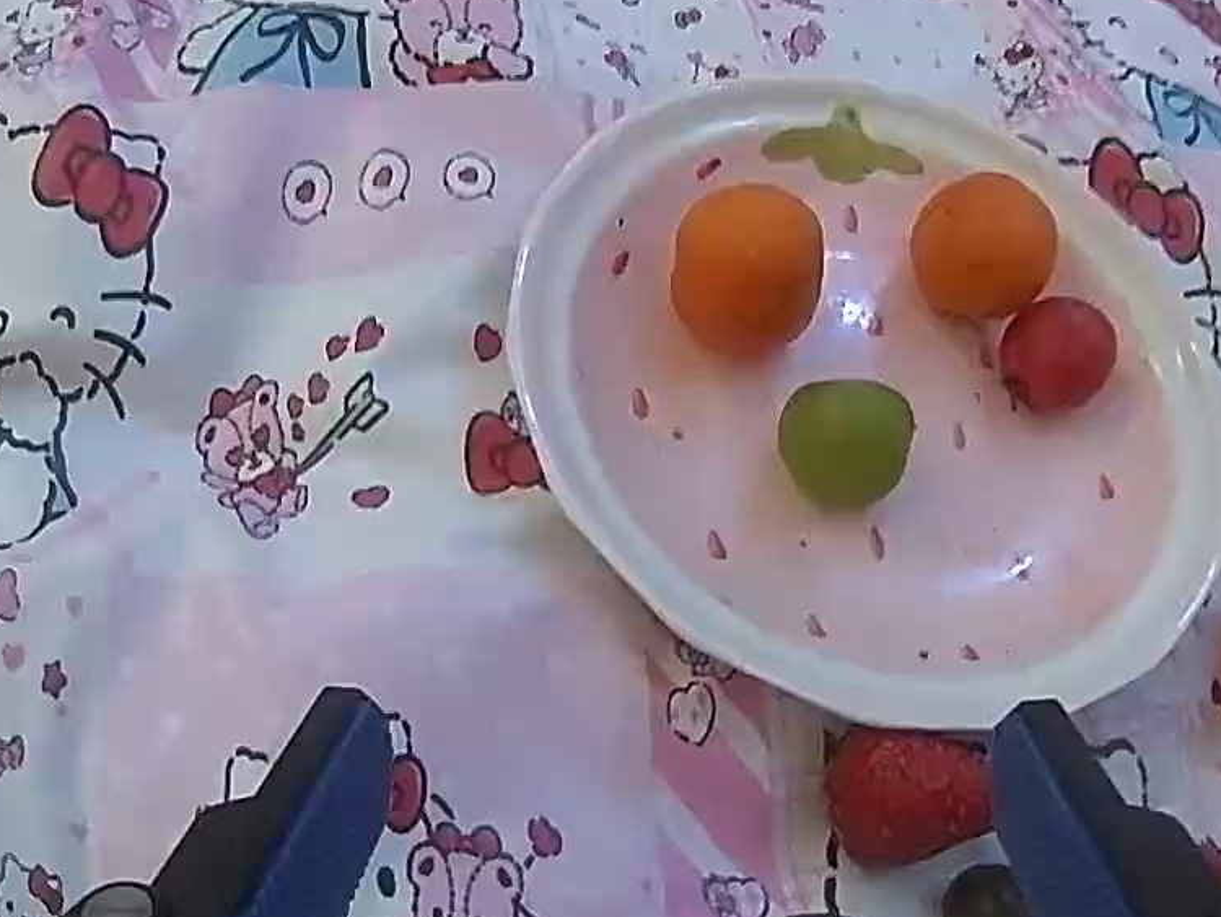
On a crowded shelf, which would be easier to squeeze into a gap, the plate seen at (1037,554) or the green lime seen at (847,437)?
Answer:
The green lime
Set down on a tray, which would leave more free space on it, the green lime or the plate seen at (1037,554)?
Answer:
The green lime
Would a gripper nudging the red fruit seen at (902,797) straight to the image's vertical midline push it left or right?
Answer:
Left
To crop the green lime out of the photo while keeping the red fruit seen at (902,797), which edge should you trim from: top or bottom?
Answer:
Top
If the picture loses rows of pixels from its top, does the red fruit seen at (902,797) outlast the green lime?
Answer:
Yes
